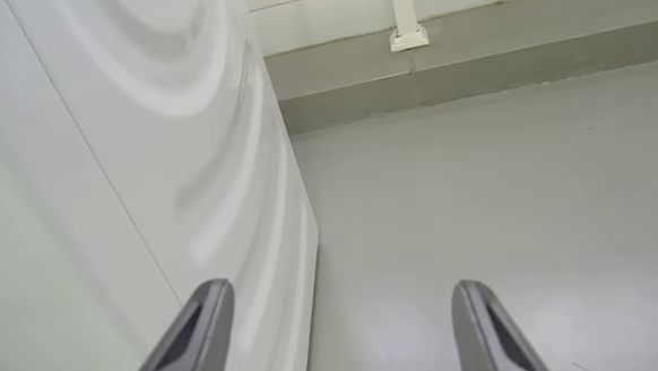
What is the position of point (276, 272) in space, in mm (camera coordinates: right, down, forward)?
(-54, 86, 548)

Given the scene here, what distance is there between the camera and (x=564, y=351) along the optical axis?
0.550 metres

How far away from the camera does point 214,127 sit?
1.503 ft

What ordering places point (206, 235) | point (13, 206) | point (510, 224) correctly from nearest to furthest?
1. point (13, 206)
2. point (206, 235)
3. point (510, 224)

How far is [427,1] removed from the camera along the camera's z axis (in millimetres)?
1248

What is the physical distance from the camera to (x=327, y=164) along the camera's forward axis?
0.979 meters

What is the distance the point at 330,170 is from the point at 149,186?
0.644m

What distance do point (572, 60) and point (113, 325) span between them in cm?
95.5

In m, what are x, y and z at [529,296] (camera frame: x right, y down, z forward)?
(0.226, 0.127, 0.623)

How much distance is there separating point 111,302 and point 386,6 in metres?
1.048

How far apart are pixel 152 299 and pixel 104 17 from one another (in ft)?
0.517

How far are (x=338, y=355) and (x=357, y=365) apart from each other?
2.9 centimetres

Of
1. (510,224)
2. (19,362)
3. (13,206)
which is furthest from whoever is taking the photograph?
(510,224)

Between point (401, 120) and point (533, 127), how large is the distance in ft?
0.780

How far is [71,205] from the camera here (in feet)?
0.828

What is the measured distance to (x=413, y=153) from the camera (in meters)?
0.942

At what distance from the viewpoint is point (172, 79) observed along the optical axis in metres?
0.393

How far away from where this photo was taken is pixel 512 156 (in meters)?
0.864

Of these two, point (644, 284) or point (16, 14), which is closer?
point (16, 14)

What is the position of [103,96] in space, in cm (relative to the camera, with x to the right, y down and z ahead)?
(-11.9, -4.6, 29.9)

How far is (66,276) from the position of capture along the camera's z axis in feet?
0.834

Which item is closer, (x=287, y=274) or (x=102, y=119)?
(x=102, y=119)

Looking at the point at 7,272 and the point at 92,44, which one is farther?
the point at 92,44
